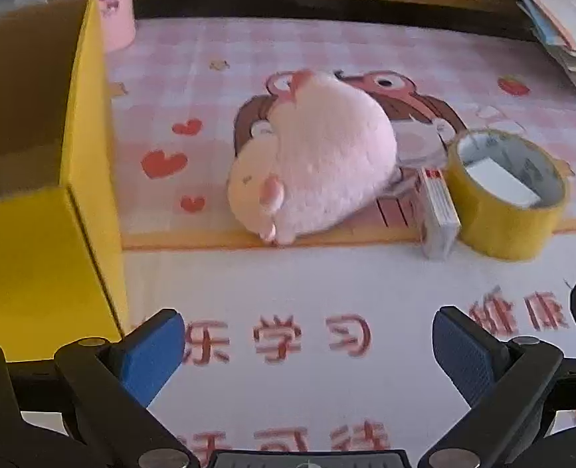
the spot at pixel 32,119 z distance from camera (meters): 0.34
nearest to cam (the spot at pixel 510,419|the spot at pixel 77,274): spot at pixel 510,419
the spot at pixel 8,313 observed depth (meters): 0.18
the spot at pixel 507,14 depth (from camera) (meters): 0.57
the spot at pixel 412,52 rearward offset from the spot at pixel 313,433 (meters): 0.29
